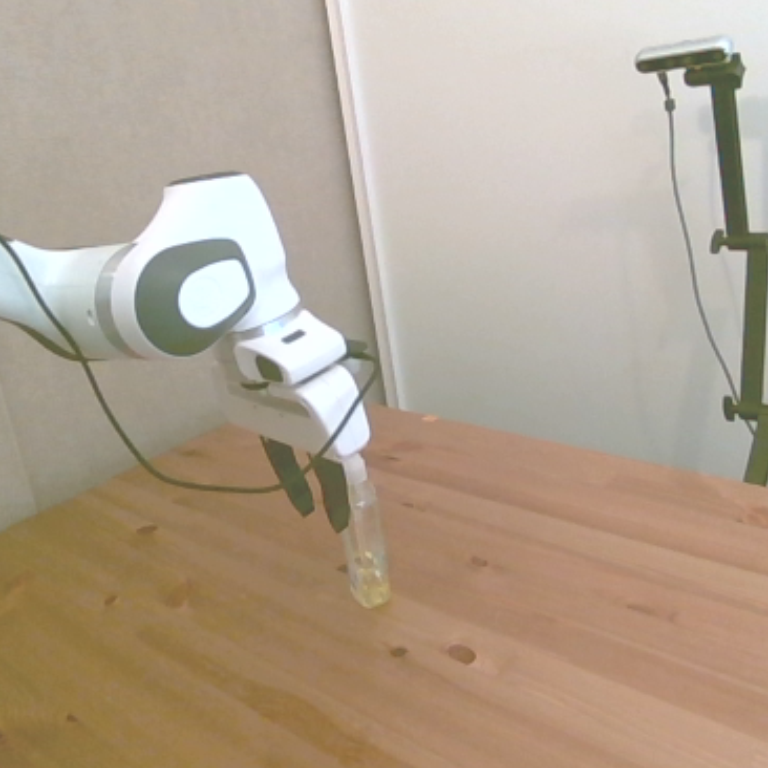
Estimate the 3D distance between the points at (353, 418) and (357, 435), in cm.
1.5
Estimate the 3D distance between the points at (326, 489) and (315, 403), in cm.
11.6
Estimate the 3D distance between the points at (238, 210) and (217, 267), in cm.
6.3
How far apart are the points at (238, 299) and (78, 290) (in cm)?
12.1
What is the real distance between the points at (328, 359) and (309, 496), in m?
0.21
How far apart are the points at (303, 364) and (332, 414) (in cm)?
4.9
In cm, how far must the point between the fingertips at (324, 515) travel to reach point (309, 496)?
3.4
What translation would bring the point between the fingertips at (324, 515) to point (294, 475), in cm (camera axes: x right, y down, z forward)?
-3.0, -3.6, 1.2
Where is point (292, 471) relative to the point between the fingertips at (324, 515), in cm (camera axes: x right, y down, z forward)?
-3.2, -4.1, 1.0
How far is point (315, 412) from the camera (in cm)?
68.1
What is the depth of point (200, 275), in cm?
62.6
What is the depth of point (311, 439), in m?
0.72
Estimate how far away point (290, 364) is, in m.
0.68
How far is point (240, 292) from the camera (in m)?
0.66
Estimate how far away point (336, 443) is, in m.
0.69
